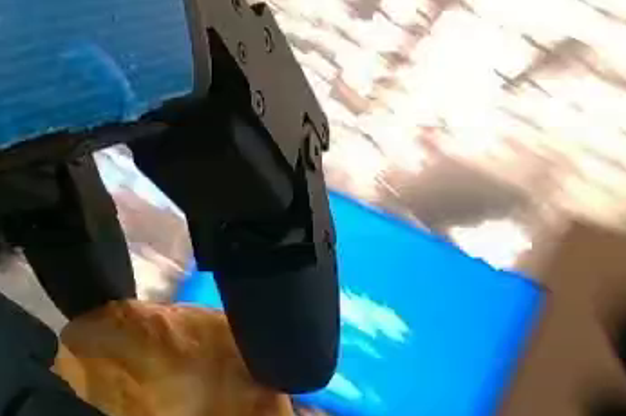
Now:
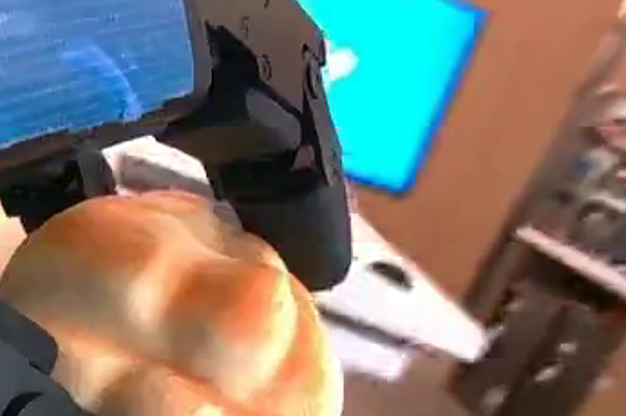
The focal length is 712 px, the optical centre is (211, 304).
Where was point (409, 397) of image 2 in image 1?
out of view
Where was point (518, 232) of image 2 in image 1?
out of view
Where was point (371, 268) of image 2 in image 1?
out of view
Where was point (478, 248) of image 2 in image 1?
out of view
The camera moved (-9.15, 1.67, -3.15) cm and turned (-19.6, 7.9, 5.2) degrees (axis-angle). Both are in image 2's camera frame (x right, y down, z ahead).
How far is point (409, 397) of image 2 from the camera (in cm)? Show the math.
In image 1: out of view, so can't triangulate
Estimated depth ≈ 289.6 cm
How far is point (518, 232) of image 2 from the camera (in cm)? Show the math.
In image 1: out of view, so can't triangulate
Estimated depth ≈ 317.7 cm
